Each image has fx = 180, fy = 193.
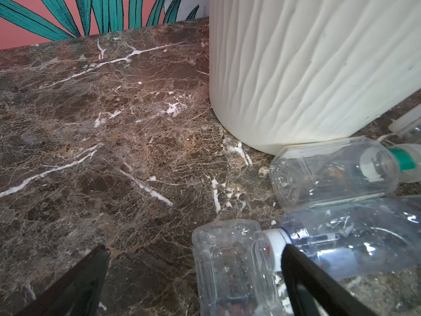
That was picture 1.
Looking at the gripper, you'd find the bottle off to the right in this shot.
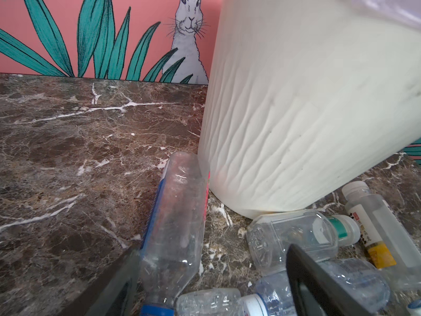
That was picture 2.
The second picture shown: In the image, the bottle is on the right.
